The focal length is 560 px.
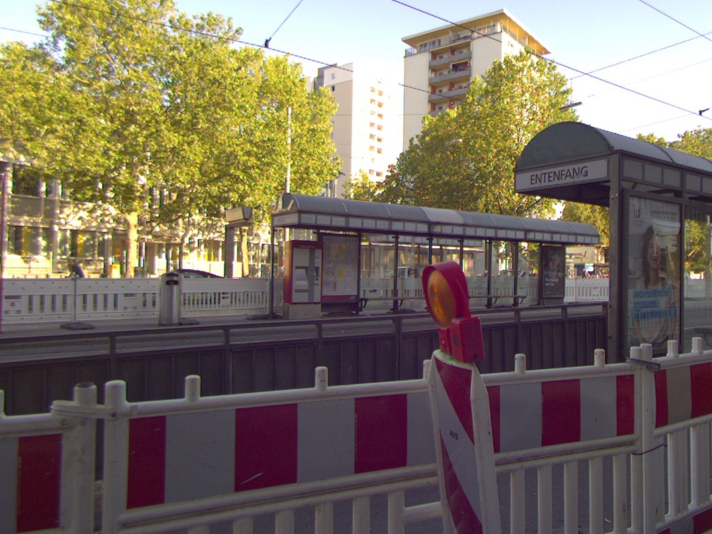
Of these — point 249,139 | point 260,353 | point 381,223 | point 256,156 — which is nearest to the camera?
point 260,353

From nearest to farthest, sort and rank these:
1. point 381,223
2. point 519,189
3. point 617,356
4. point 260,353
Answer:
point 617,356
point 519,189
point 260,353
point 381,223

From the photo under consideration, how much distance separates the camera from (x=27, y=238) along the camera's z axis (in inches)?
1516

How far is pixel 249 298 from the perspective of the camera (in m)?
14.9

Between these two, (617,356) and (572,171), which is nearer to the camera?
(617,356)

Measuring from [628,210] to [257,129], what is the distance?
2993cm

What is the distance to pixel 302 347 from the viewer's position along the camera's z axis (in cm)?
1005

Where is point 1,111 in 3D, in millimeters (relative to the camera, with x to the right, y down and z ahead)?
(-16064, -6835, 27245)

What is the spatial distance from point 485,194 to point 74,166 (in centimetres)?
2771

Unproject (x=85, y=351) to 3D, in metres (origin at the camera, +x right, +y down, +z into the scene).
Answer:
(-4.43, 1.34, 9.78)

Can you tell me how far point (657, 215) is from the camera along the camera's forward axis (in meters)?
6.54

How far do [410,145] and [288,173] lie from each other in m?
19.1

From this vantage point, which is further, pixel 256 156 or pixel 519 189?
pixel 256 156

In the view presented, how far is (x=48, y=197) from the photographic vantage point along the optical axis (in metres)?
39.1

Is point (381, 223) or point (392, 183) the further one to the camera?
point (392, 183)

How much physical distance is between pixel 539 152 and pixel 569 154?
19.9 inches

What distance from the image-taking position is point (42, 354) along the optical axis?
9.54 metres

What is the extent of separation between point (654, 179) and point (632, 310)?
1618 millimetres

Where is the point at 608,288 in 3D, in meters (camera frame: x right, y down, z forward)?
(2.89, 0.23, 6.17)

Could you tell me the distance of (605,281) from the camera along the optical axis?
19.7ft

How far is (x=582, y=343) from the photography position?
591cm

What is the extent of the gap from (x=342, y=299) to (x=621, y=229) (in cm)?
1055

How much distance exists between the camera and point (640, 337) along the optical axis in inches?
248
